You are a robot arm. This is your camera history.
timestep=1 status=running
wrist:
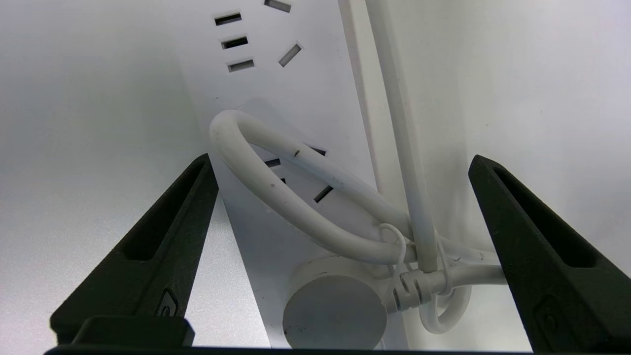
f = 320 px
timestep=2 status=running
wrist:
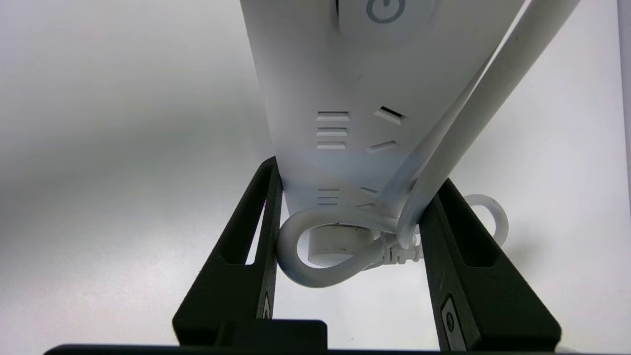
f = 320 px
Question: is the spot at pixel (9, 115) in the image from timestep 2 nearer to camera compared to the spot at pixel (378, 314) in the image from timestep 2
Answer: yes

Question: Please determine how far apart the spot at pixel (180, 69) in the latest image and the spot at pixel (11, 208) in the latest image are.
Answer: 0.143 m

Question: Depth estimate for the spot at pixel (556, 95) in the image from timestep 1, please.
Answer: 0.137 m

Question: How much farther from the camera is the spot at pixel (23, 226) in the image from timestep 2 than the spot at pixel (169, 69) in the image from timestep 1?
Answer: 0.094 m

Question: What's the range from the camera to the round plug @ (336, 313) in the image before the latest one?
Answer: 0.097 m

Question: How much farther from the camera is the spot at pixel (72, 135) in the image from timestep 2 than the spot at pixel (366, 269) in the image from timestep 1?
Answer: 0.109 m

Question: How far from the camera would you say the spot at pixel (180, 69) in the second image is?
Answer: 0.219 m

